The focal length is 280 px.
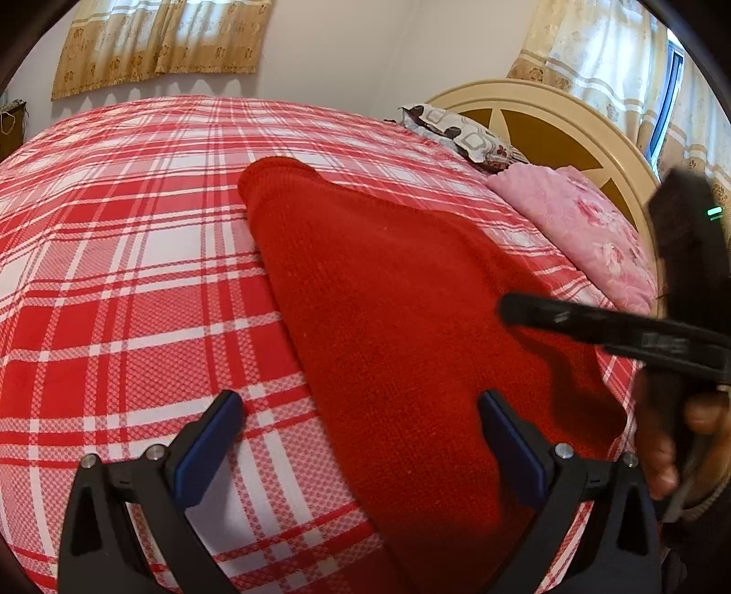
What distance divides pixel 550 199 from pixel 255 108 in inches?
34.54

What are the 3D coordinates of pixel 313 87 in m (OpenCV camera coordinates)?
(-0.313, -1.600, 1.506)

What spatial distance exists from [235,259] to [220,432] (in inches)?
4.79

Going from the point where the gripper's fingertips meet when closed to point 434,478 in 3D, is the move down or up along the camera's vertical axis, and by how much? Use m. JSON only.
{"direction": "down", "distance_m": 0.022}

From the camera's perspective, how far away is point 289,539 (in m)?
0.08

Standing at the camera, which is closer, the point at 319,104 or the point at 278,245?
the point at 278,245

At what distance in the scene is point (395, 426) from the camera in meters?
0.09

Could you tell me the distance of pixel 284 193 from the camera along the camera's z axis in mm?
160

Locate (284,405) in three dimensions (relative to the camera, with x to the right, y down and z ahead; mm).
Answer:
(-33, 43, 119)

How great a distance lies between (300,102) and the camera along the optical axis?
61.58 inches

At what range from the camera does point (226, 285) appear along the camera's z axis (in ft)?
0.51

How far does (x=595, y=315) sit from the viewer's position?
96 millimetres

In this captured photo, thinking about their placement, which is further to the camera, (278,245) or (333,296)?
(278,245)

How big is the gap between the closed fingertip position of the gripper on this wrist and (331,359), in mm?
30

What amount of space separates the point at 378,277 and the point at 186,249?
0.14 meters

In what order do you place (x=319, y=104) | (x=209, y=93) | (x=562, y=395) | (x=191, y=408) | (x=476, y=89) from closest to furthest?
(x=191, y=408) < (x=562, y=395) < (x=476, y=89) < (x=209, y=93) < (x=319, y=104)

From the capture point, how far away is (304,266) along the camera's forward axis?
12.8 cm

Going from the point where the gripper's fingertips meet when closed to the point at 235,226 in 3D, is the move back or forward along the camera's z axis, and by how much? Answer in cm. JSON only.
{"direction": "forward", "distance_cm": 6.4}

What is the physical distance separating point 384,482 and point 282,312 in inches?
3.69

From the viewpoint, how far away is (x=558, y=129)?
0.75 m

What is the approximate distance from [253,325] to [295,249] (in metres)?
0.05

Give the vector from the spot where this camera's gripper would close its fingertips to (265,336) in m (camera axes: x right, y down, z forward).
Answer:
(-0.048, -0.022, 0.011)

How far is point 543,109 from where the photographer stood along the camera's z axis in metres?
0.77

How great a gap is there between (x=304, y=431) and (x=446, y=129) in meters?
1.17

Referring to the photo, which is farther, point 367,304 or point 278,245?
point 278,245

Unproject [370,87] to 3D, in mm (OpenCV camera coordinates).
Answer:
(99, -1718, 1635)

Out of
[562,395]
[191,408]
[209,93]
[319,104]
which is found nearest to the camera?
[191,408]
